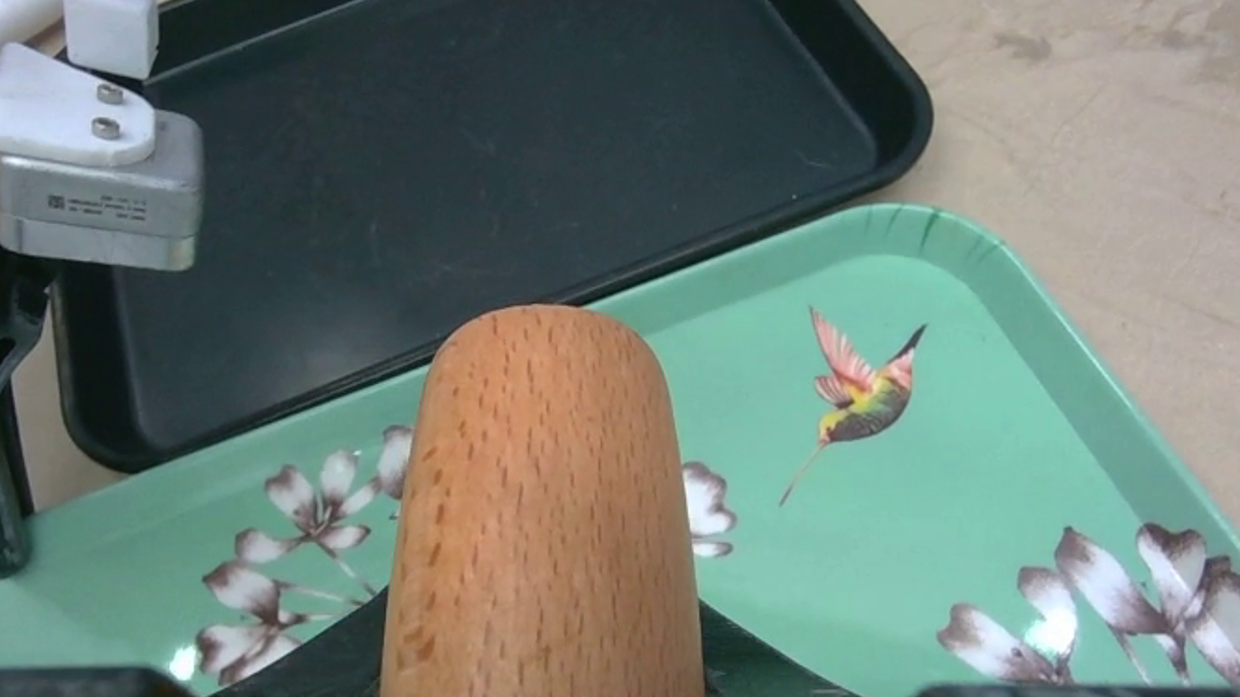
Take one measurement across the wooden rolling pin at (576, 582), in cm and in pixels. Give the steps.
Physical size ≈ 3.1 cm
Edges: (392, 582), (694, 582)
Size in pixels = 694 - 392 = 302 px
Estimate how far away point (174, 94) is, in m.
0.390
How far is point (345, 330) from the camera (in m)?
0.317
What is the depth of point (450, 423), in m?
0.087
